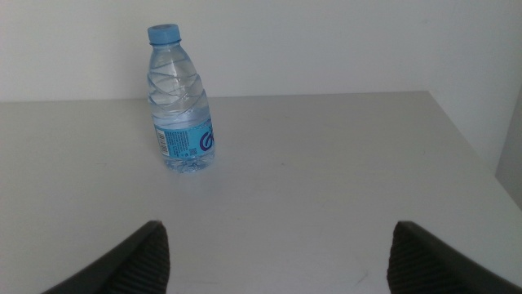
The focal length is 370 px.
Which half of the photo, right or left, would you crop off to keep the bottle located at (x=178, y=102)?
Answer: right
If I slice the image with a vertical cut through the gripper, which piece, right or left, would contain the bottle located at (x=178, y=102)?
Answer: left
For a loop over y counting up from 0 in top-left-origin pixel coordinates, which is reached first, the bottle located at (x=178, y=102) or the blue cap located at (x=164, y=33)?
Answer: the blue cap
